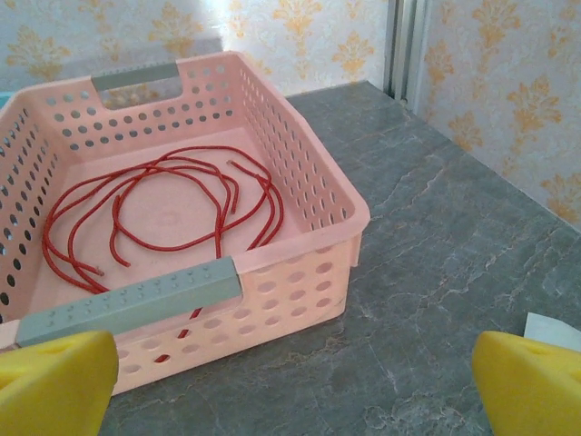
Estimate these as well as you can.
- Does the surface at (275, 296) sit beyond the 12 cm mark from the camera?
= yes
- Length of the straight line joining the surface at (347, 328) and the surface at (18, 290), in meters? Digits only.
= 0.212
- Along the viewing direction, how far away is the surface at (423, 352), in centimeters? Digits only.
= 19.3
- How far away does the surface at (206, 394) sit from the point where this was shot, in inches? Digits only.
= 7.3
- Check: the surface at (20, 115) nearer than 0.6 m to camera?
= yes
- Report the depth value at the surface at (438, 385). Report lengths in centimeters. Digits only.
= 17.9
